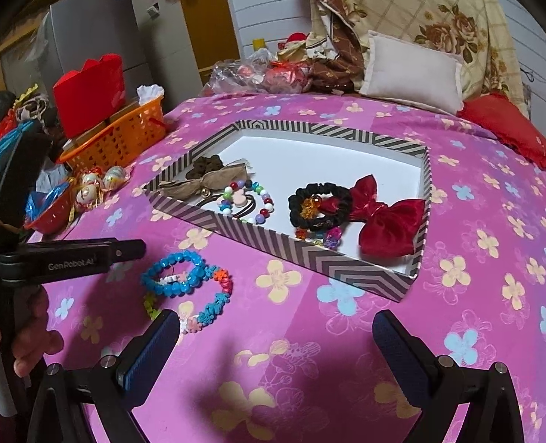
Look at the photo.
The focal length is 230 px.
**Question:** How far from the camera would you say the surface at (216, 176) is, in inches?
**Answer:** 11.1 in

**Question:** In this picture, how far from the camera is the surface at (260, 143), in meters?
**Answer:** 0.382 m

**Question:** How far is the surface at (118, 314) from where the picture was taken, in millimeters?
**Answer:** 180 mm

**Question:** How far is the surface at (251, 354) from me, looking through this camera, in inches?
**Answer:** 5.6 in

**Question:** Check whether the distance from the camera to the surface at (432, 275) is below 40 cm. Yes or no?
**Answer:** Yes

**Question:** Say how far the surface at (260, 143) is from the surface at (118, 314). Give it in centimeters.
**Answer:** 33.2 cm

